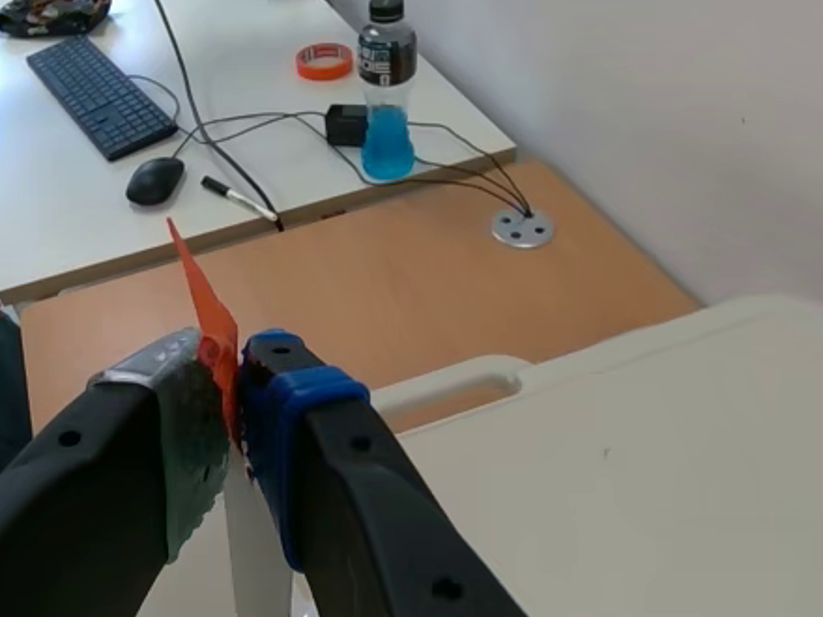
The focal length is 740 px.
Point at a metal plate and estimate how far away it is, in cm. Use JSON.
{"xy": [515, 230], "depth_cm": 86.6}
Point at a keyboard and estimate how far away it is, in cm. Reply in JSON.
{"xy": [103, 101], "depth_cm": 111.8}
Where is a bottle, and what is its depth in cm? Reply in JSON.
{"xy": [386, 40], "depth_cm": 80.9}
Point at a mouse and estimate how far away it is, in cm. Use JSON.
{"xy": [154, 184], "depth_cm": 94.4}
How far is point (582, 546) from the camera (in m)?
0.37
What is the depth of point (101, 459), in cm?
8.7
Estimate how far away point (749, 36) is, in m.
0.61
